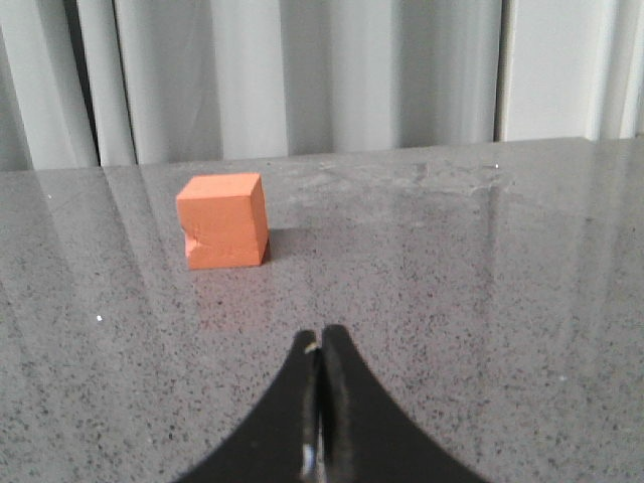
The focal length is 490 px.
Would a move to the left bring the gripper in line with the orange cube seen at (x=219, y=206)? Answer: Yes
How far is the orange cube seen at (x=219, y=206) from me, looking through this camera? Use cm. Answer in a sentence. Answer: The depth is 38.5 cm.
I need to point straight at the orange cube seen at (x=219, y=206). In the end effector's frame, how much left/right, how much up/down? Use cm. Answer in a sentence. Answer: It's 8.2 cm to the left and 4.7 cm down in the gripper's frame.
